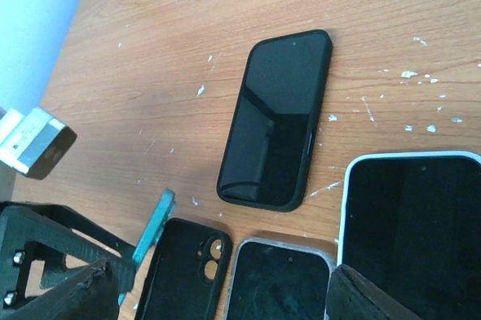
Camera-to-black phone case at 179,298 range?
Answer: 26.5 centimetres.
What's the lateral misalignment of the black phone case at 179,298 relative to the jaws?
Answer: 3.7 centimetres to the left.
